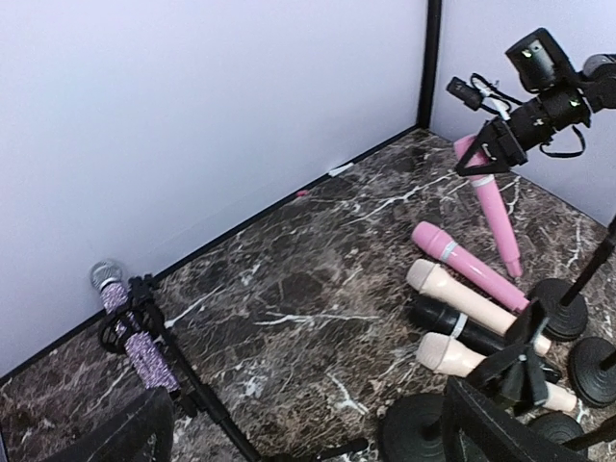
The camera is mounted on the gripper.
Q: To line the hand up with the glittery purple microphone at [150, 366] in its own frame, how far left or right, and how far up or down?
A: Move 7.0 inches left and 7.6 inches down.
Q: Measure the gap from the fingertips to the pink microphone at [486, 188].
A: It measures 17.0 inches.
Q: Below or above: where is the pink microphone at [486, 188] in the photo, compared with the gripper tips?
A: In the photo, the pink microphone at [486, 188] is above the gripper tips.
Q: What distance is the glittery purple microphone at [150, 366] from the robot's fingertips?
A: Around 12.6 inches, I'd say.
